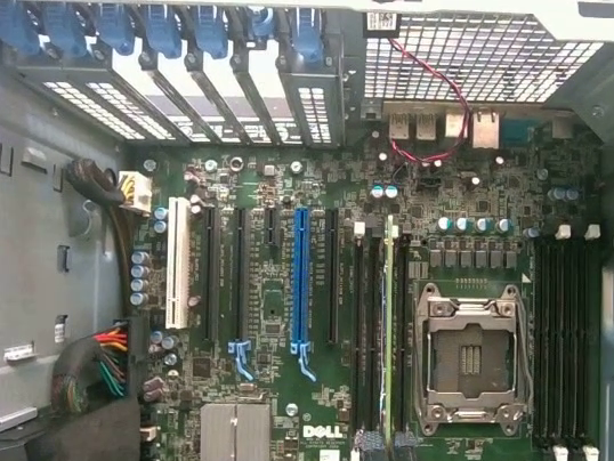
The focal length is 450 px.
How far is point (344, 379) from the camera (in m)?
0.305
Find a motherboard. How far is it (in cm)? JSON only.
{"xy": [340, 299], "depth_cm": 30.6}
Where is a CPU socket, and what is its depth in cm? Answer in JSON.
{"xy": [470, 371], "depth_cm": 30.5}
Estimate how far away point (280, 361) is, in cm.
30.4
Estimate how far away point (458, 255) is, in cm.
30.8
